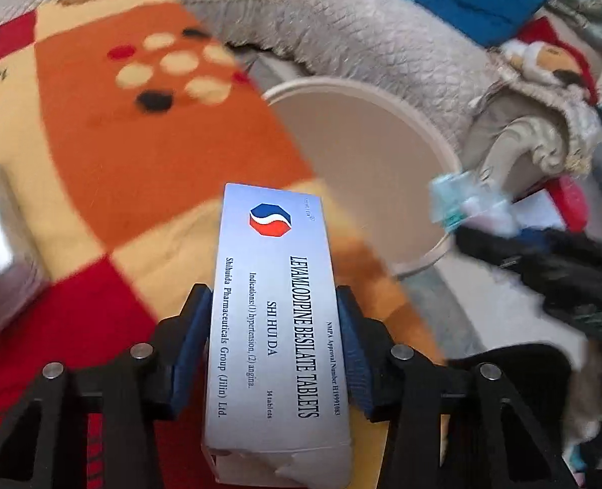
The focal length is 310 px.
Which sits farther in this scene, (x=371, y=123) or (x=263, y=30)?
(x=263, y=30)

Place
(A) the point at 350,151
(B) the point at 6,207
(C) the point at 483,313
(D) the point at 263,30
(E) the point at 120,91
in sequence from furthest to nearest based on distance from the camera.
1. (D) the point at 263,30
2. (C) the point at 483,313
3. (A) the point at 350,151
4. (E) the point at 120,91
5. (B) the point at 6,207

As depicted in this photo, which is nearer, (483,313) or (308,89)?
(308,89)

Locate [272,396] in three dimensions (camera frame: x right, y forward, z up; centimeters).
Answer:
(-0.8, 9.1, -4.9)

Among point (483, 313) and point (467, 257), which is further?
point (483, 313)

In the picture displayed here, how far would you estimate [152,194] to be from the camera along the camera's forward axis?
0.160 m

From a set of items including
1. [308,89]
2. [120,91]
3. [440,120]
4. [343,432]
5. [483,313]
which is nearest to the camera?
[343,432]

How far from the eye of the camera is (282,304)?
11.3 centimetres

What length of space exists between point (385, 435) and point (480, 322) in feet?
2.550

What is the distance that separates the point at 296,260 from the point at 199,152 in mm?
103

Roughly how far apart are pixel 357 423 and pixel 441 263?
75.7cm

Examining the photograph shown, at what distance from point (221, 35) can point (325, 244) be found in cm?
112.1

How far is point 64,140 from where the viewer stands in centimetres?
16.0

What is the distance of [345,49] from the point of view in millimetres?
766

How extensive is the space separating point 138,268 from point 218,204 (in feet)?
0.183

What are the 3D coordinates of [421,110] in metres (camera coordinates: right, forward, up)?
(0.289, 0.639, 0.306)

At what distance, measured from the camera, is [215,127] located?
0.191m

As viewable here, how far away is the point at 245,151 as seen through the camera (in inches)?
7.42

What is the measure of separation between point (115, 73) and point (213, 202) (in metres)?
0.164

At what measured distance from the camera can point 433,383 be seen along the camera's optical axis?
0.071 metres

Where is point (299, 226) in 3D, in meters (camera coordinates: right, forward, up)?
(-0.001, 0.136, 0.008)

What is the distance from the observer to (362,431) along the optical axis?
132 millimetres

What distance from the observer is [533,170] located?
0.618m
